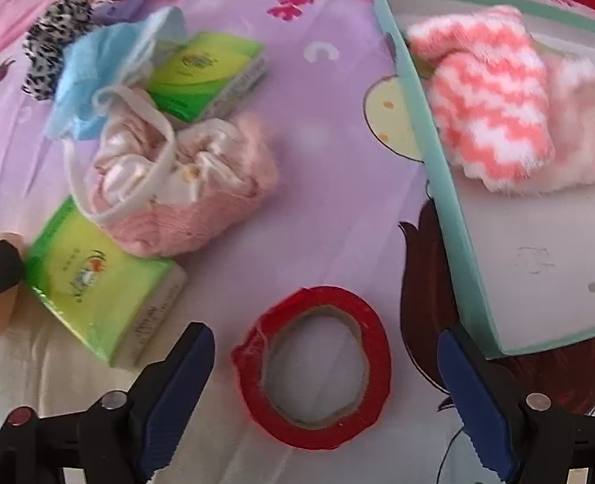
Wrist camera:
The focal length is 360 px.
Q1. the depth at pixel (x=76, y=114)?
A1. I'd estimate 118 mm.

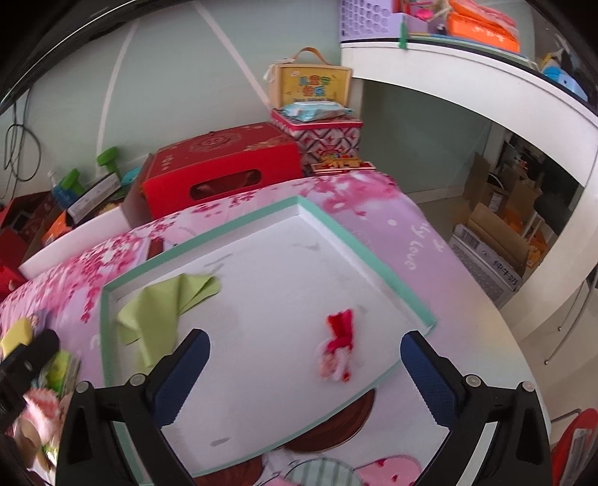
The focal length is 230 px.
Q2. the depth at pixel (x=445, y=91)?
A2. I'd estimate 260 mm.

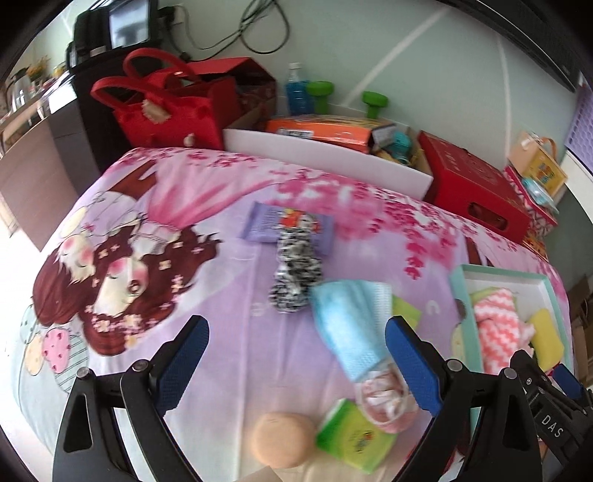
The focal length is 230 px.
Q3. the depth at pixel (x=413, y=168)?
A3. I'd estimate 443 mm.

